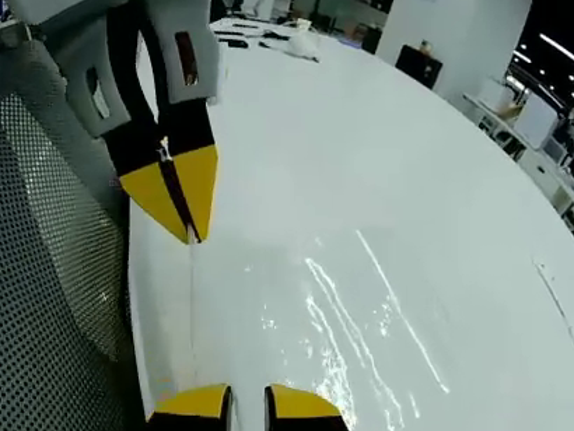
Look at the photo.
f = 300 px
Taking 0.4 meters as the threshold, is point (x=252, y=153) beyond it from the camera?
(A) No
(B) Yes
(A) No

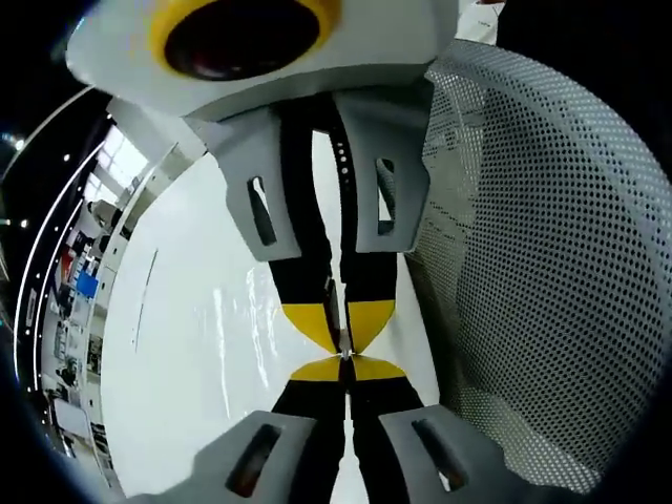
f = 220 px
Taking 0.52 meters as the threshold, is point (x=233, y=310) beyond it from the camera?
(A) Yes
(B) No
(B) No

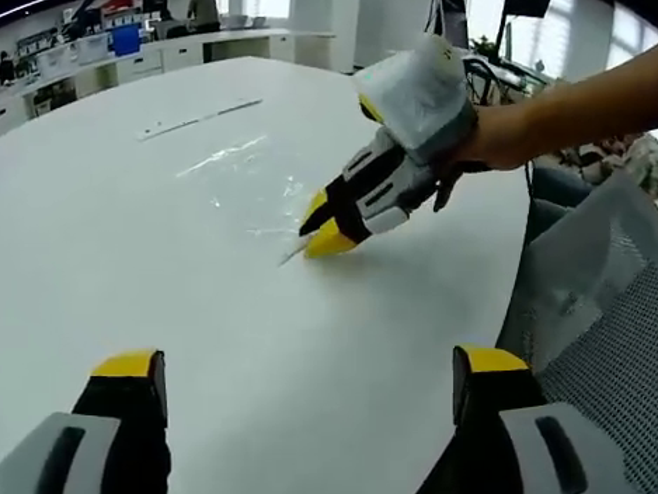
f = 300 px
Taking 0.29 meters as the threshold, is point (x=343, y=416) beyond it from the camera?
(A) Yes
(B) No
(B) No

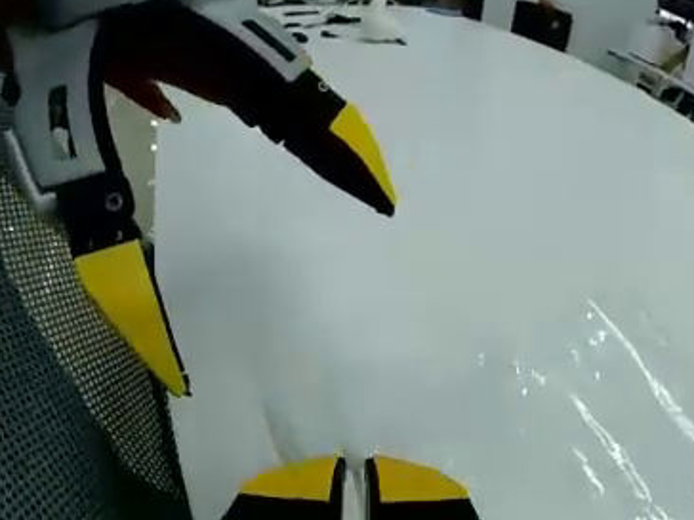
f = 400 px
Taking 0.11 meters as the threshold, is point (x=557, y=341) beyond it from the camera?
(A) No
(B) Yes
(B) Yes

